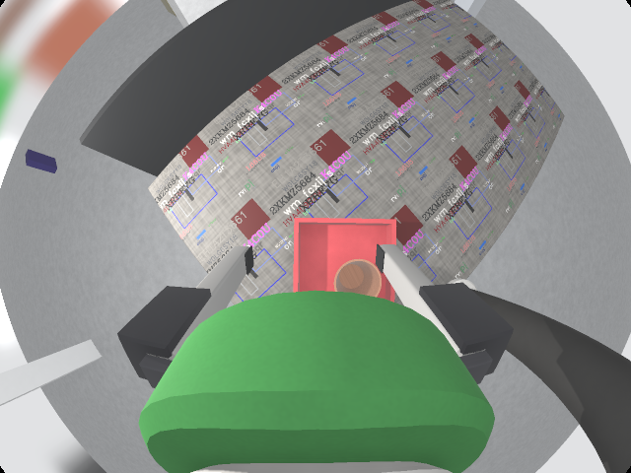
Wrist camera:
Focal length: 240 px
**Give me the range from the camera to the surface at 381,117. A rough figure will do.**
Roughly 44 cm.

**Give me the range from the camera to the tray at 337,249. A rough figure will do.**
Roughly 42 cm.

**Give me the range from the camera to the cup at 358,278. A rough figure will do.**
Roughly 42 cm.

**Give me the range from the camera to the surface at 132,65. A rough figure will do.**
Roughly 142 cm.

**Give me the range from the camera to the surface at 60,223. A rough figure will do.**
Roughly 138 cm.

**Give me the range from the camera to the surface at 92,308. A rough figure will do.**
Roughly 134 cm.

